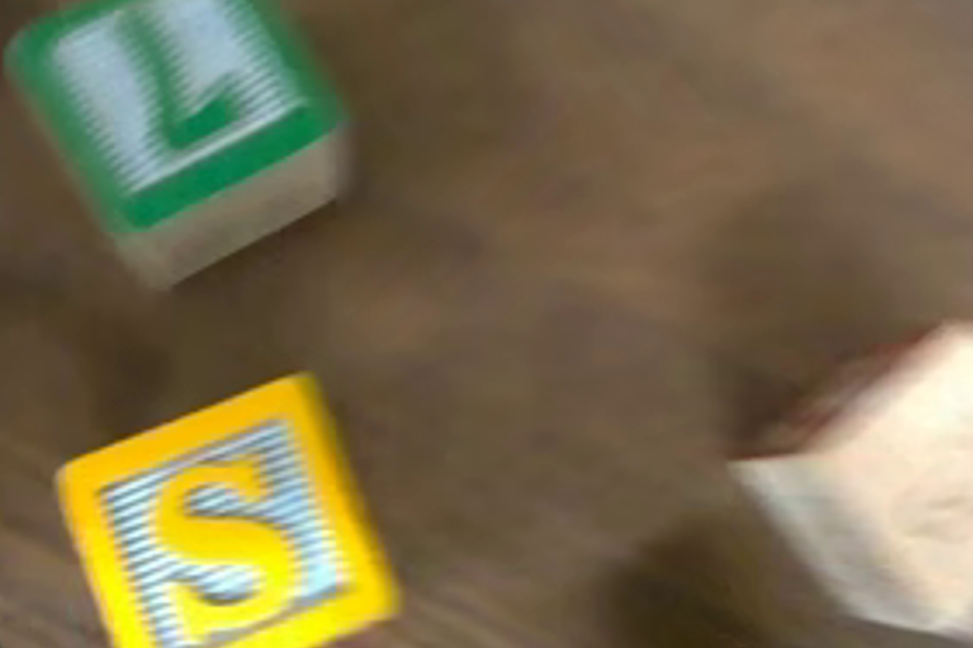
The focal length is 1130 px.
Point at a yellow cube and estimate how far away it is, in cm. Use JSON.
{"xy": [216, 514], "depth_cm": 13.2}
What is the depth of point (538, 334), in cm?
17.6
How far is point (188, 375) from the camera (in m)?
0.17
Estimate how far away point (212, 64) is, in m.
0.14
